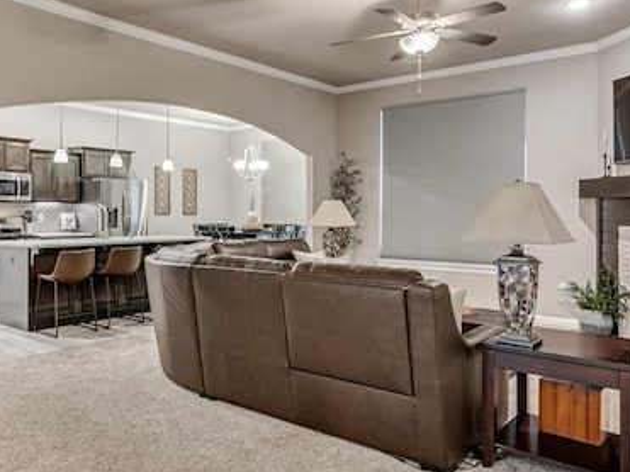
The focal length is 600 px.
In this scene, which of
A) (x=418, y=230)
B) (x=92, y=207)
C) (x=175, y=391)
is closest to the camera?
(x=175, y=391)

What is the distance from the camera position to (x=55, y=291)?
571 centimetres

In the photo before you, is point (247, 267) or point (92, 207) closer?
point (247, 267)

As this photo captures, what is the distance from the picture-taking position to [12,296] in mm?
6054

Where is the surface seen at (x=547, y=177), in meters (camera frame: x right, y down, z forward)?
(2.46, -0.63, 6.49)

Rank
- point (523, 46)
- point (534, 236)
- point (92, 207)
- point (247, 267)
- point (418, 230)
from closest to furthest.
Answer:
1. point (534, 236)
2. point (247, 267)
3. point (523, 46)
4. point (418, 230)
5. point (92, 207)

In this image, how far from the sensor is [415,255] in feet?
24.8

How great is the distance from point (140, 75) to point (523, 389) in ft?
13.9

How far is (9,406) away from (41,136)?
6.50 metres

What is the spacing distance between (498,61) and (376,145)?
5.95 feet

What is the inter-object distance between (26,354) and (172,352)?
69.8 inches

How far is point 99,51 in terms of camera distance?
16.8ft

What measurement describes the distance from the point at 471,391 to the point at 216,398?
1.57 metres

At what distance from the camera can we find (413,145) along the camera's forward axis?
7.49 meters

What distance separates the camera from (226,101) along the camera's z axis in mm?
6451

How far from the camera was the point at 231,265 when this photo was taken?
341cm

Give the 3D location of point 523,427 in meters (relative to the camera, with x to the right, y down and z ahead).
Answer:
(1.03, 0.94, 3.09)

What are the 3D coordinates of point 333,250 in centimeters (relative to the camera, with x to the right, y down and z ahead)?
(22, 17, 738)

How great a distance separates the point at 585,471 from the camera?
2.66m

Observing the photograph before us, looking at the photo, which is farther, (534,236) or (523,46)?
(523,46)

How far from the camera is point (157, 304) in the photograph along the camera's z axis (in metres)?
4.03

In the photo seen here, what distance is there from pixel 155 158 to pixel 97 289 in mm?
4694

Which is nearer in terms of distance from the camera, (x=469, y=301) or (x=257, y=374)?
(x=257, y=374)
